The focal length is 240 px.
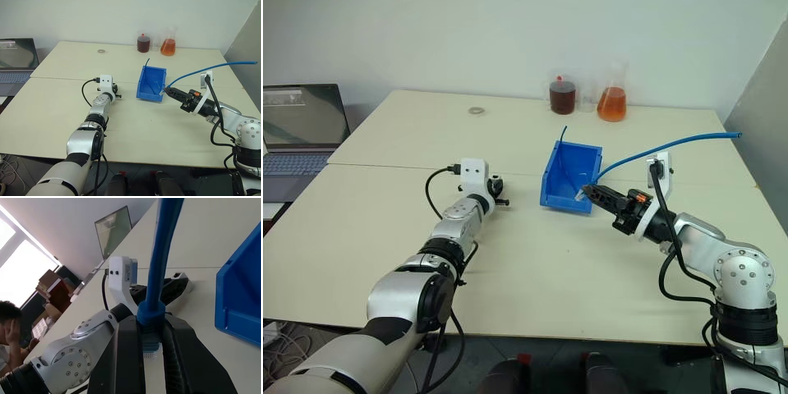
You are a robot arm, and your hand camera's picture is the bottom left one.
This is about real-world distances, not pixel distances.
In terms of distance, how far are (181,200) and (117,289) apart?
25.4cm

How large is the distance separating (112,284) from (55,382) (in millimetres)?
143

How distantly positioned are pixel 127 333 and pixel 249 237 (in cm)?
22.5

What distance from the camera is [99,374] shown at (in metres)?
0.065

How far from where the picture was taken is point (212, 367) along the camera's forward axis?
0.065 m

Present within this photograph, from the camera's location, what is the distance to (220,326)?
24.4cm

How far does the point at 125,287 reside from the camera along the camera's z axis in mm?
304

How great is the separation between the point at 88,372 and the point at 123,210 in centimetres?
89.1

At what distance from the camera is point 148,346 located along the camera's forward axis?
0.099 metres

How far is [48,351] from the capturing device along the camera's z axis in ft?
0.937

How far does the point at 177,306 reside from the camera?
37.7 centimetres

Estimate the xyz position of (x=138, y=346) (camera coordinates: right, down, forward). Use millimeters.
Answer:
(3, 16, 72)

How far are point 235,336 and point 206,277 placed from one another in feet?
0.534

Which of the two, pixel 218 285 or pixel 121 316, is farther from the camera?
pixel 121 316

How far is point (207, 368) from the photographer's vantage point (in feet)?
0.212

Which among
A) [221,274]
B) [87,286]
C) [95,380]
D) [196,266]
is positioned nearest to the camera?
[95,380]

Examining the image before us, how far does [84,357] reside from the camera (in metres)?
0.286

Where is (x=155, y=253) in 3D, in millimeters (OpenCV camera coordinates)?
(8, -13, 72)

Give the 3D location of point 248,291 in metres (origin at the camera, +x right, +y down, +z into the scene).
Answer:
(0.127, -0.005, 0.253)

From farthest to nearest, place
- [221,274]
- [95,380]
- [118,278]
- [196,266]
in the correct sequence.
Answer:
[196,266] → [118,278] → [221,274] → [95,380]

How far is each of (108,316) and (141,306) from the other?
0.221 m

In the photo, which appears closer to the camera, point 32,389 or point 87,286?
point 32,389

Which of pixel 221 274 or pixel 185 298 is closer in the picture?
pixel 221 274
